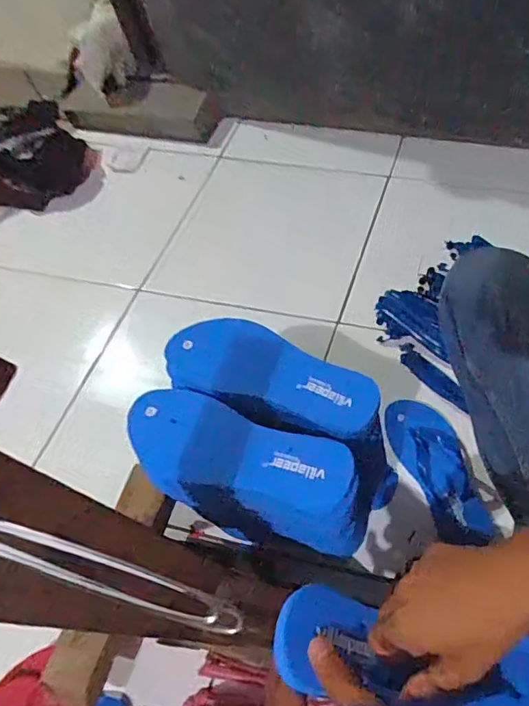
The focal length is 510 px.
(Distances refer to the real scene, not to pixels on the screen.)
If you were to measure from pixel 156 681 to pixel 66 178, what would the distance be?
0.97 metres

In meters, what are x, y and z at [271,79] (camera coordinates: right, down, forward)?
(0.040, -0.564, 1.107)

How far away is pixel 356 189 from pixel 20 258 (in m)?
0.75

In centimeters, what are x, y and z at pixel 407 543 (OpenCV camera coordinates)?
(20.1, 25.7, 65.0)

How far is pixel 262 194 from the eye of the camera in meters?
1.23

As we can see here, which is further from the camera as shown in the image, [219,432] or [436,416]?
[436,416]

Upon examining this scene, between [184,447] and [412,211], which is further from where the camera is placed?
[412,211]

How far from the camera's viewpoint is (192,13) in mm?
1069

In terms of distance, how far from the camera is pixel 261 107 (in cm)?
117.6

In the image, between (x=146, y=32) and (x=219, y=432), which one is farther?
(x=146, y=32)

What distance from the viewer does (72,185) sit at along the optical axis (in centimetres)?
120.8

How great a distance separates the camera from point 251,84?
1.14 m

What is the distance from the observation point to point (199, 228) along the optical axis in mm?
1282

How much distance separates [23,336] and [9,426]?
173mm

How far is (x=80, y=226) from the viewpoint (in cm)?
122.6

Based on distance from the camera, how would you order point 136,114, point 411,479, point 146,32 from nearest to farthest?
point 411,479
point 146,32
point 136,114

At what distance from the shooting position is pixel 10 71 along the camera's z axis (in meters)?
1.47

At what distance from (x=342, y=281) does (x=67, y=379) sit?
650 mm

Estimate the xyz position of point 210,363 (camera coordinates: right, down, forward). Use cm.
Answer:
(-4.4, 1.2, 57.9)

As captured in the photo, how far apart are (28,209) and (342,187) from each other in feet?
2.15

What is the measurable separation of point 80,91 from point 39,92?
26.5 centimetres

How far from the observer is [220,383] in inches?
22.27

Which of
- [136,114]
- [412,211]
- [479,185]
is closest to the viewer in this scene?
[479,185]
